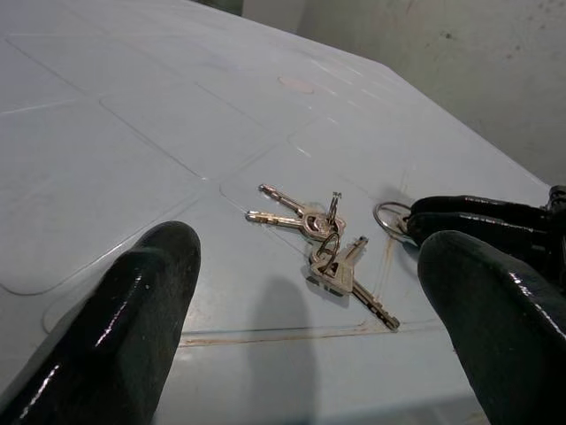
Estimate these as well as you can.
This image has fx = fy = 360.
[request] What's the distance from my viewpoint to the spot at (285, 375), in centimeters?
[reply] Approximately 13.5 centimeters
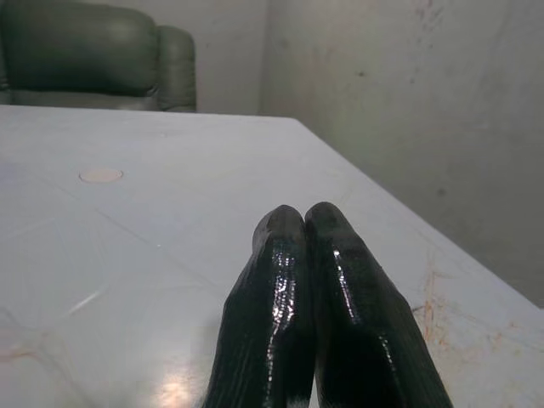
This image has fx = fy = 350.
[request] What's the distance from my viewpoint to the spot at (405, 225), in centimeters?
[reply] Approximately 40.6 centimeters
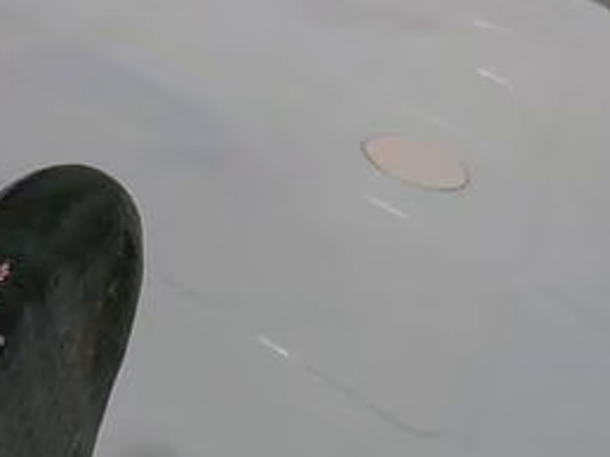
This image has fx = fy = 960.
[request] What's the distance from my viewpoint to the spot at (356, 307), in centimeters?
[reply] Approximately 31.3 centimeters
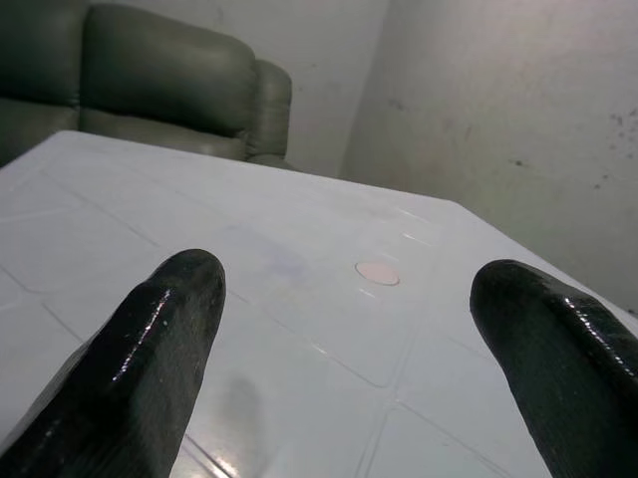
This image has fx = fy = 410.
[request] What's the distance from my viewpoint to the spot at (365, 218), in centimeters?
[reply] Approximately 61.5 centimeters
